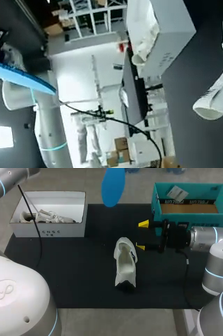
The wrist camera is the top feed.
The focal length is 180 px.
the depth at point (198, 163)? 0.48 metres
At what distance from the camera does point (209, 33) appear? 0.36 metres
how far away is point (121, 150) from the camera in this shot 4.11 metres
Find the depth of point (123, 140). 4.18 metres
